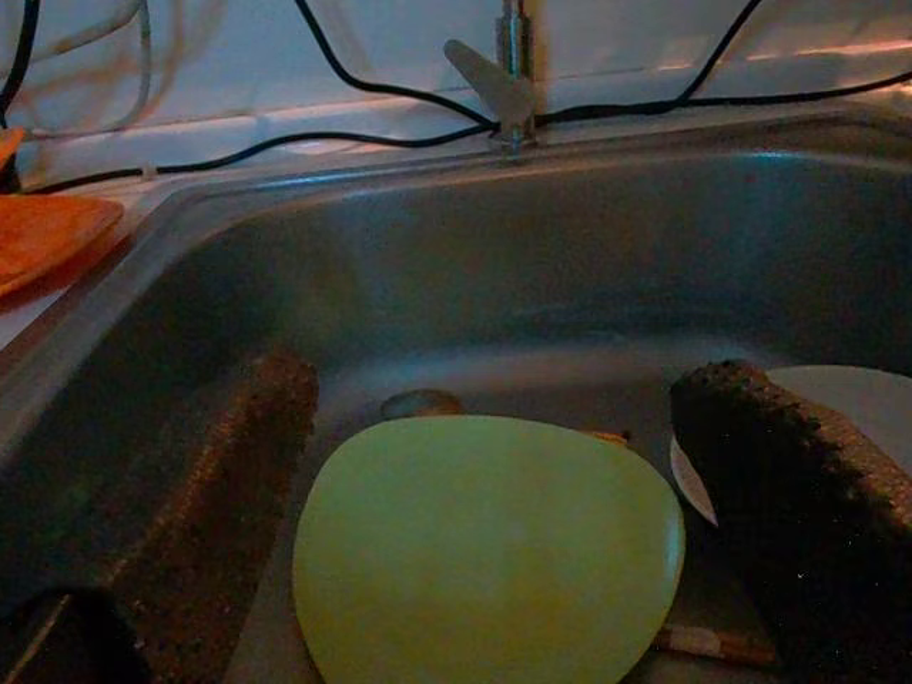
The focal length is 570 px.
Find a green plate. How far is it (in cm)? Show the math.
Position in the image: (485, 563)
Opposite edges: (294, 549), (684, 549)
Size in pixels = 684 - 294 = 390 px
Real size ≈ 22.1 cm
Distance = focal length * real size / size in pixels = 570 * 22.1 / 390 = 32.3 cm
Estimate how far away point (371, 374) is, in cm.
44.3
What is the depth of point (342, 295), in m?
0.416
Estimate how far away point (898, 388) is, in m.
0.335
